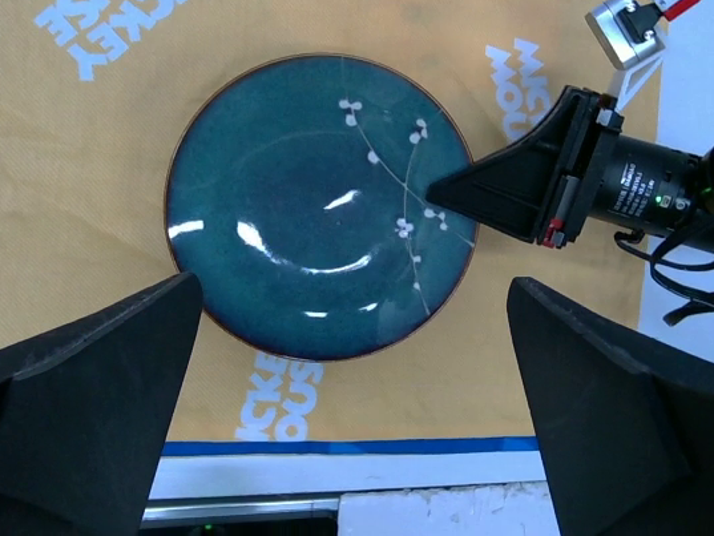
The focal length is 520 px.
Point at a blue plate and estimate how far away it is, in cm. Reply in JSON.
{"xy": [313, 240], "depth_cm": 36.6}
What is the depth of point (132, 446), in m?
0.107
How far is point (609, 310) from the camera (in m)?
0.471
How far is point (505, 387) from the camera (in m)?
0.447
